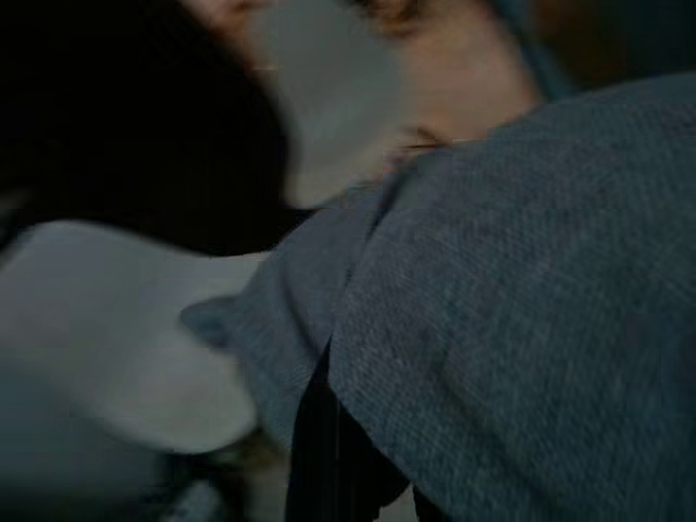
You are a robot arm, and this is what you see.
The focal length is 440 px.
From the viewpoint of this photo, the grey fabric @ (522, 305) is 6cm away.
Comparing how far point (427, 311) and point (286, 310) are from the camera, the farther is point (286, 310).
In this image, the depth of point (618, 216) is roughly 6cm.
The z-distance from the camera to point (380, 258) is 8cm.
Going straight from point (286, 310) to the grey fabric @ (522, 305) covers 7cm.
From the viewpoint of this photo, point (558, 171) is 7cm away.
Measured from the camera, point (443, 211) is 7cm away.
